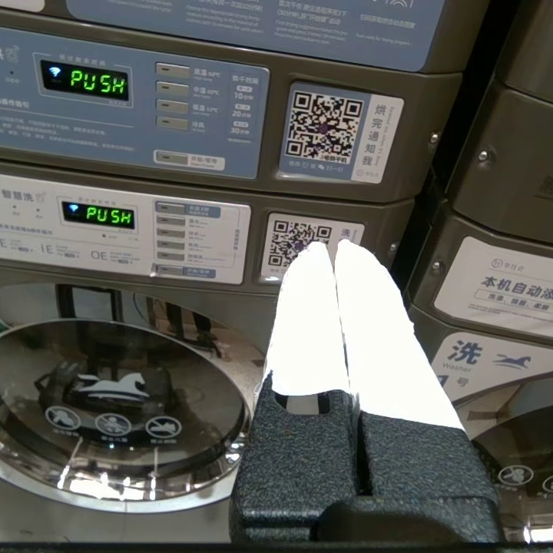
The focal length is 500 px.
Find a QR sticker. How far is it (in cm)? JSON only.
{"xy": [325, 116], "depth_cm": 44.0}
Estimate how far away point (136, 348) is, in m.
0.66
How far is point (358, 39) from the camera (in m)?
0.40
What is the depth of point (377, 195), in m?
0.49
